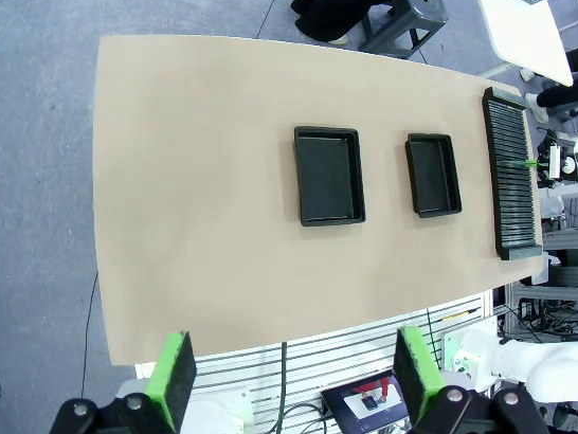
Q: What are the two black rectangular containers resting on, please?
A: On the tan tabletop
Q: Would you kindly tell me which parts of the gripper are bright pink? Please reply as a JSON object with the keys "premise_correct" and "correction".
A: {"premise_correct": false, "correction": "The brightly coloured parts of the gripper are green, not pink."}
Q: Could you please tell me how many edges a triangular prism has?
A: Nine edges
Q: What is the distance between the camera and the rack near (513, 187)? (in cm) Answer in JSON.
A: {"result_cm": 95}
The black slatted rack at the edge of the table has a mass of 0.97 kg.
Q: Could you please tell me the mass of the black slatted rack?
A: The black slatted rack has a mass of 0.97 kg.
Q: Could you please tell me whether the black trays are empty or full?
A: Both black trays are empty.
